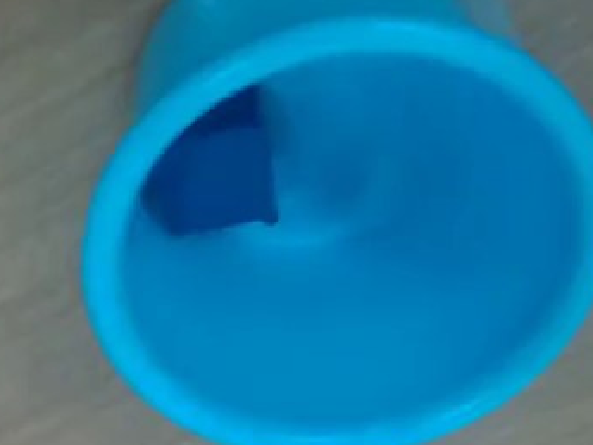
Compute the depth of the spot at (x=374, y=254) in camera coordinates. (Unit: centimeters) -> 26.9 cm
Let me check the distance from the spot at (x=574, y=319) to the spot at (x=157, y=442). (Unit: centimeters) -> 15.3 cm
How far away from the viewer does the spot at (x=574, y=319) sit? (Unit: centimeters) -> 21.0 cm
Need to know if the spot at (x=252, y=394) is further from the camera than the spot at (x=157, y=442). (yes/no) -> no
